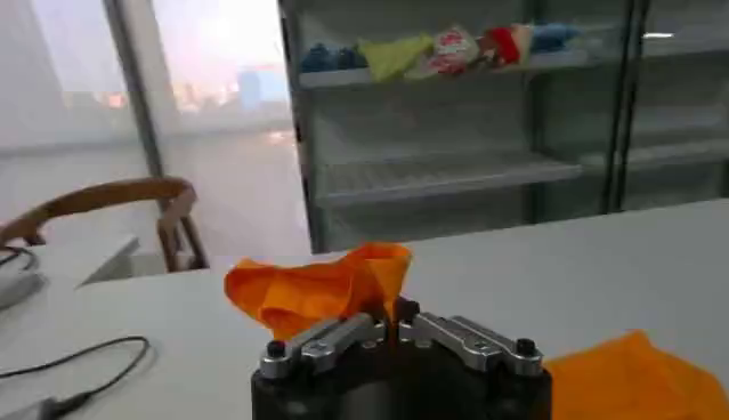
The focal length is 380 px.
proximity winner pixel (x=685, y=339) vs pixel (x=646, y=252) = pixel (x=685, y=339)
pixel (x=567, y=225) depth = 654 mm
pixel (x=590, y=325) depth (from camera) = 399 mm
